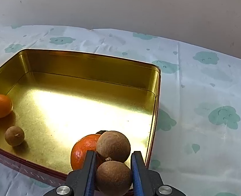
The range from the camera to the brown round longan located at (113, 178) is 9.6 centimetres.
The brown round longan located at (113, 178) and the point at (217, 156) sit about 16.1 centimetres from each other.
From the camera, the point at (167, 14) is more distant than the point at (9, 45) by 9.4 centimetres.
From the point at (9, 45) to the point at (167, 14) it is 45.6 centimetres.
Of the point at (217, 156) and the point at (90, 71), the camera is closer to the point at (217, 156).
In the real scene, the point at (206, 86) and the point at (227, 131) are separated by 10.0 centimetres, point to point.
